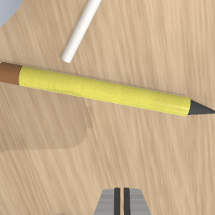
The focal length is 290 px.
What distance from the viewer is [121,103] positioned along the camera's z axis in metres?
0.131

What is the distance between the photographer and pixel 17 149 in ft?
0.512

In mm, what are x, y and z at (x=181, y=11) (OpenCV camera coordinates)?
(31, -40, 119)

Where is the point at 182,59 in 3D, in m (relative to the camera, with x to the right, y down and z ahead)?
(0.033, -0.022, 0.128)

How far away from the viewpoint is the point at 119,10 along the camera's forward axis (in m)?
0.121

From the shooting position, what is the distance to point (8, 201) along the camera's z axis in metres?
0.174

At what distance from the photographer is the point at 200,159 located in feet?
0.497

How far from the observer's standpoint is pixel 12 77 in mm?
128

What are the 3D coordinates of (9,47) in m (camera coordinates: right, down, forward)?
(-0.043, -0.027, 0.131)

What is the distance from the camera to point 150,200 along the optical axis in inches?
6.57

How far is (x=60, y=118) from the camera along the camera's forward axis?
14.6 cm

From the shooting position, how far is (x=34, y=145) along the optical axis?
0.506ft
